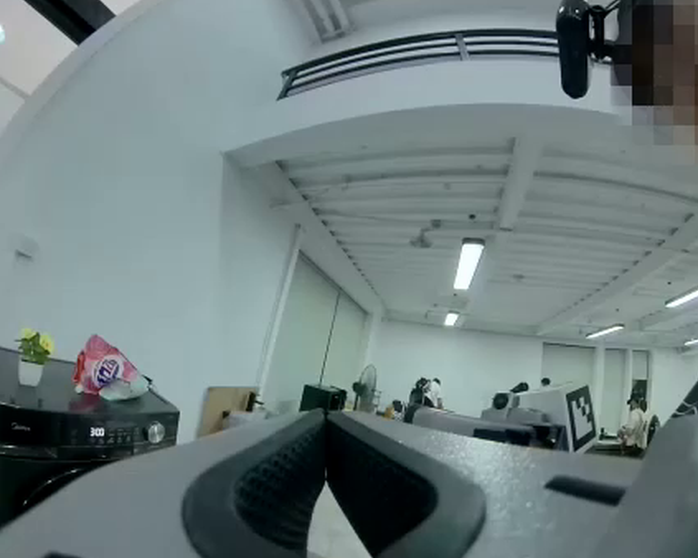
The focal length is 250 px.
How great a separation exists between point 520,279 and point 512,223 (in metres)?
1.709

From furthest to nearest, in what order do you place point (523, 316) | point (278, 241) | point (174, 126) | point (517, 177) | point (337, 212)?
point (523, 316)
point (337, 212)
point (278, 241)
point (517, 177)
point (174, 126)

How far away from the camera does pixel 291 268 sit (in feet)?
8.400

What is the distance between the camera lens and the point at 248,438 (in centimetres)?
7.3

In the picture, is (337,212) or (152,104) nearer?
(152,104)

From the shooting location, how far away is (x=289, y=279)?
8.312 feet

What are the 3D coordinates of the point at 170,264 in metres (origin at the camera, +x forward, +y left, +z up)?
(1.318, 1.101, 0.098)

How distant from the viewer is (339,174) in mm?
2144

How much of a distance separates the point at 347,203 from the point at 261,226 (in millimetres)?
917

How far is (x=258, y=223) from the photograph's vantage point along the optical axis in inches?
81.92

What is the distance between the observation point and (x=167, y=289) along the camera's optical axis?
1.300 metres

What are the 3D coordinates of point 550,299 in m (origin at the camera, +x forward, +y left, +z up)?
(3.560, -3.306, -0.301)

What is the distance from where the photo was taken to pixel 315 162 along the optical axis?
6.696ft

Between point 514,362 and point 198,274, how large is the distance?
250.51 inches

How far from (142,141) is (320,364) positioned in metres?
3.482

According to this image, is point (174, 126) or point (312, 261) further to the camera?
point (312, 261)

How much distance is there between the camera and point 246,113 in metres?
1.748

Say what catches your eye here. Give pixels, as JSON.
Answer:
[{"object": "machine", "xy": [68, 471]}]
